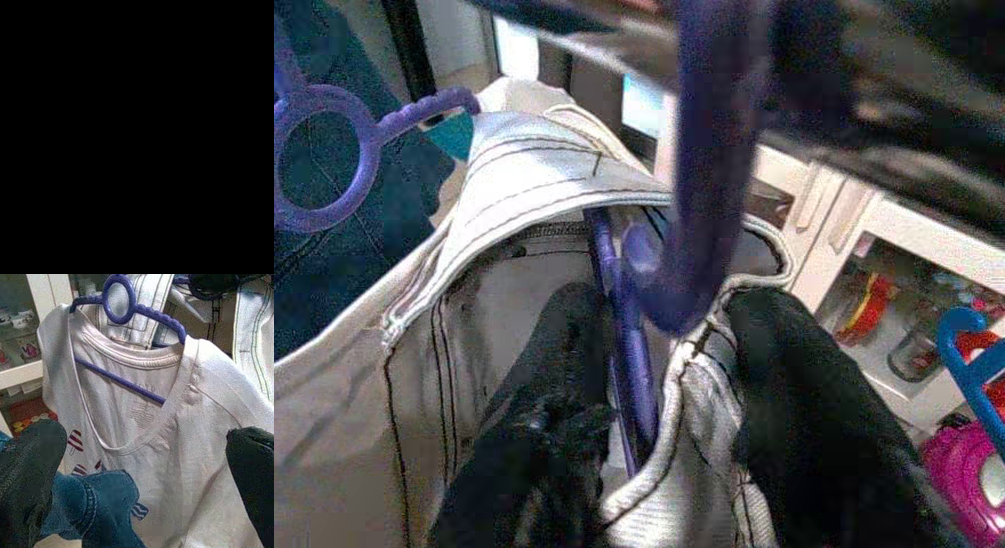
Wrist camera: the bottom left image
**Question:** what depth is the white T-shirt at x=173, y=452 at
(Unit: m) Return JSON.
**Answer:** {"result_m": 0.290}

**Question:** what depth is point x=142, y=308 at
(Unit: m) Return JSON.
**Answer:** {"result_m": 0.246}

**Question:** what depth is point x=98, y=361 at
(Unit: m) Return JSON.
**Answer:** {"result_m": 0.317}

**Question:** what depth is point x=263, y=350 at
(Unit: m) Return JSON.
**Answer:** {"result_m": 0.280}

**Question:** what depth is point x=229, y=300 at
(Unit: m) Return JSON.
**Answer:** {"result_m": 0.305}

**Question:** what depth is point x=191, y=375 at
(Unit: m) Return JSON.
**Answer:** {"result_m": 0.246}

